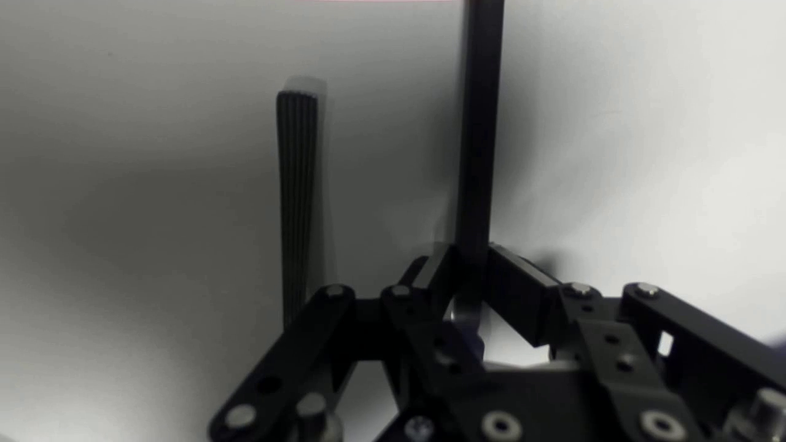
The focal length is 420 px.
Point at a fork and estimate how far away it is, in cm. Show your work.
Pixel: (481, 123)
Edges: (461, 131), (495, 133)
Span in pixels = √((495 − 461)² + (133 − 131)²) = 34 px
Real span ≈ 1.2 cm
Distance = focal length × real span ÷ span in pixels = 420 × 1.2 ÷ 34 = 14.8 cm
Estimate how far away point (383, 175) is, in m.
0.153
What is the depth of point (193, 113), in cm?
14.3
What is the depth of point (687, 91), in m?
0.145
